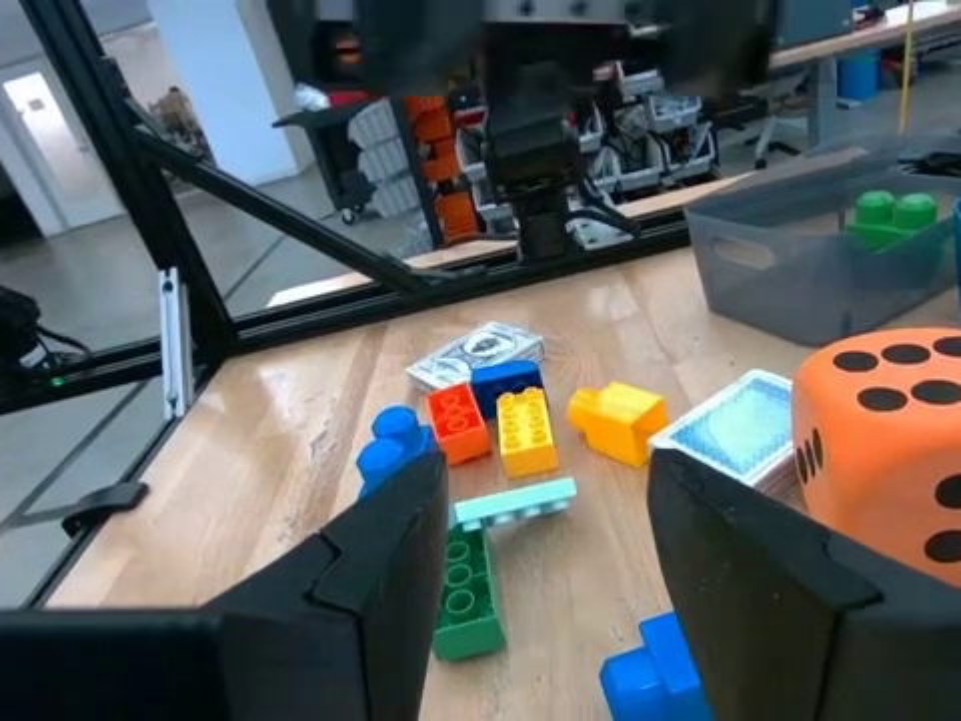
Query: If the robot collected items in top-down order as shown in the photo, which of the green brick located at (469, 637) or the big orange spotted die located at (931, 427) would be collected later?
Result: the green brick
Query: The arm sets a ruler down so it separates the green brick located at (469, 637) from the big orange spotted die located at (931, 427). Which side of the ruler is the big orange spotted die located at (931, 427) on in the image, right or left?
Result: right
Query: In a left-right mirrored copy of the photo, which side of the green brick located at (469, 637) is the big orange spotted die located at (931, 427) on, right or left?
Result: left
